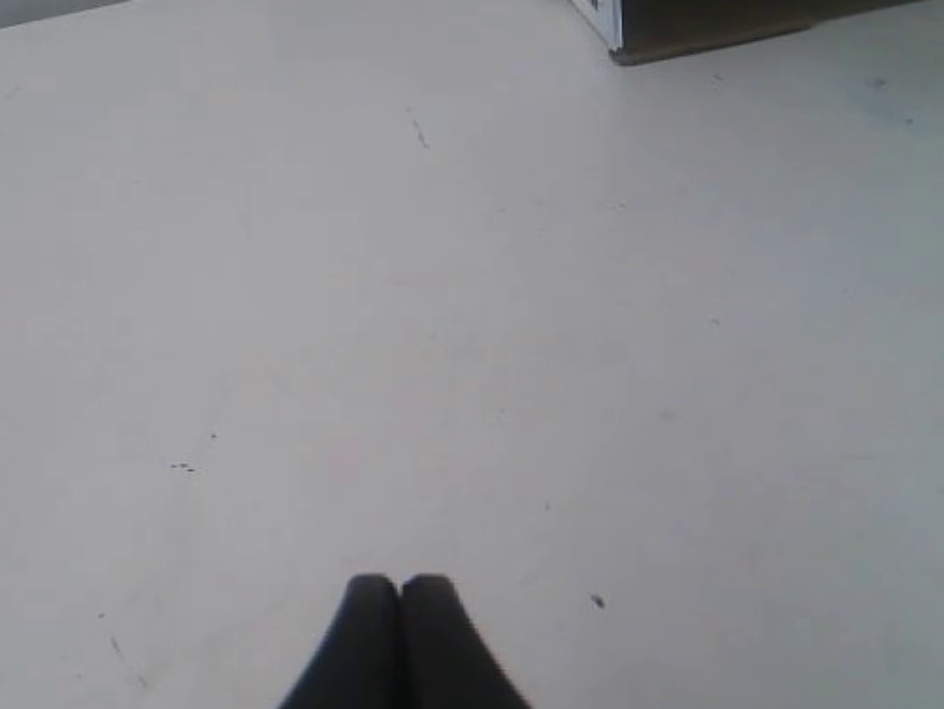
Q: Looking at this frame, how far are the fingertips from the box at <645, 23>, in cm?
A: 40.1 centimetres
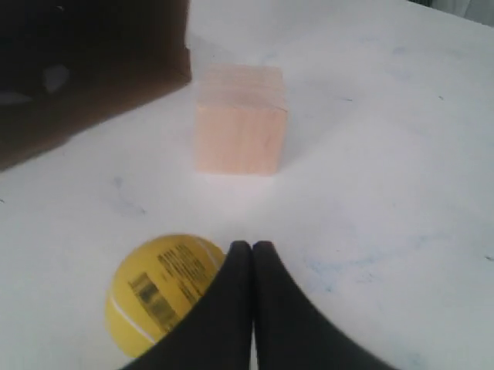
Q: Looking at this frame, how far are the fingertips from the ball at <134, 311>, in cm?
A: 5.1 centimetres
